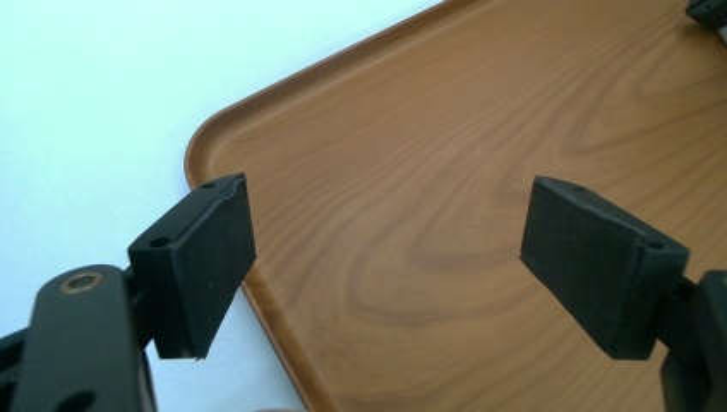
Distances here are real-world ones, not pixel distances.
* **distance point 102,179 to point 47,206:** 0.029 m
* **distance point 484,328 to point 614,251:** 0.098 m
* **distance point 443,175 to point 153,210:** 0.153 m
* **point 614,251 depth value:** 0.076 m
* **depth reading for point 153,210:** 0.194 m
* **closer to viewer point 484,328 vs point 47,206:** point 484,328
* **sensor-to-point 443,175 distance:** 0.197 m
